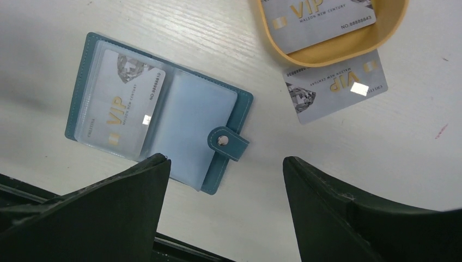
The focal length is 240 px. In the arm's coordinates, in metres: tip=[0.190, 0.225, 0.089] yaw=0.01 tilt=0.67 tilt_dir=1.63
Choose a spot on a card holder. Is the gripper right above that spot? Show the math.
Card holder: pixel (157, 122)
Spot straight below the gripper: (227, 141)
Gap right in the picture ≈ -0.065 m
Gap up in the picture ≈ 0.011 m
Picture right, in the arm's axes = (cos(yaw), sin(yaw)) = (cos(0.01), sin(0.01)) = (1.000, 0.010)
Picture up, in the arm's axes = (-sin(yaw), cos(yaw)) = (-0.010, 1.000)
Move = gap right × picture right + gap up × picture up = -0.065 × (1.000, 0.010) + 0.011 × (-0.010, 1.000) = (-0.065, 0.010) m
Goal = tip + move = (0.190, 0.225) + (-0.065, 0.010) = (0.125, 0.235) m
Length of the move = √((-0.065)² + 0.010²) = 0.066 m
Lined up (within 0.02 m)? 0.066 ≥ 0.02, so no
